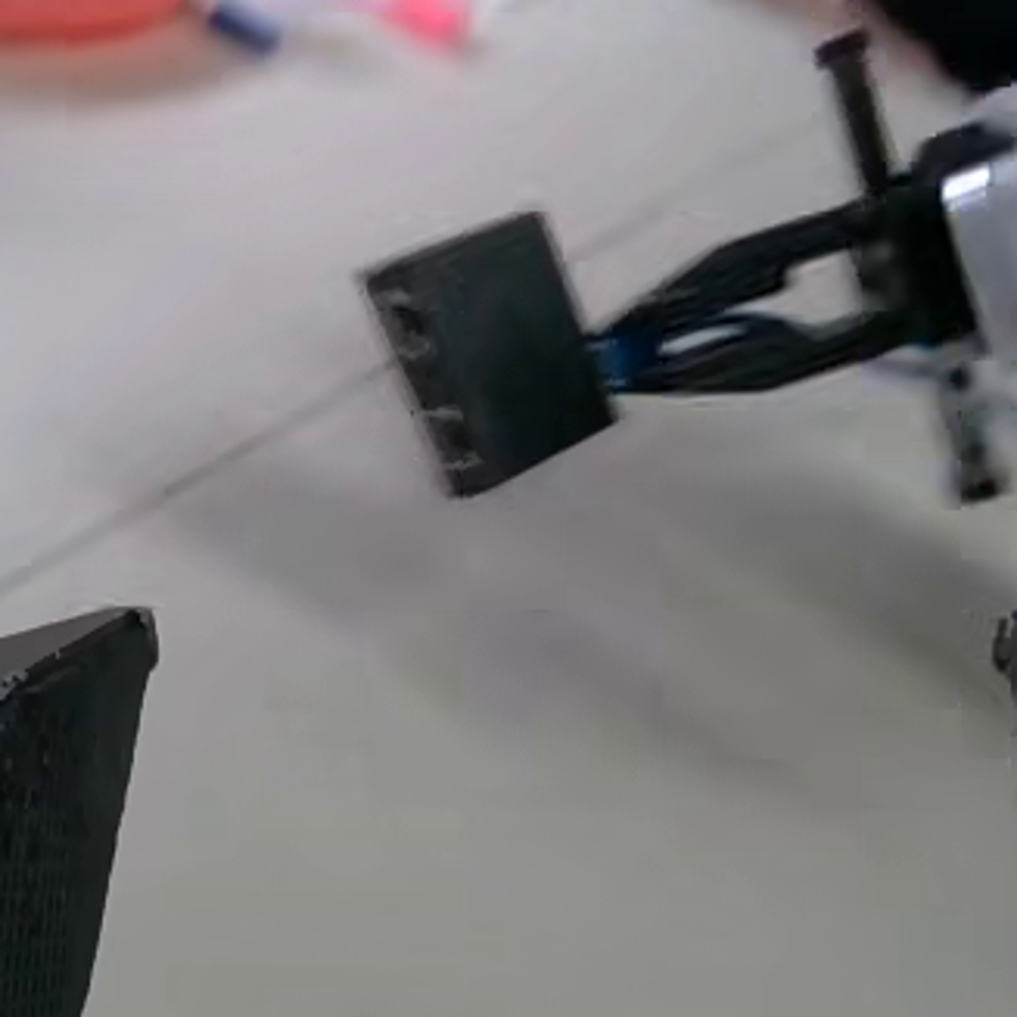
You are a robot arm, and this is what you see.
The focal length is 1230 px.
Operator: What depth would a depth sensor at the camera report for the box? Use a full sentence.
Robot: From the lens, the box is about 29.0 centimetres away.
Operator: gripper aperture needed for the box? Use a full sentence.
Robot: Edge to edge, the box spans 4.4 centimetres.
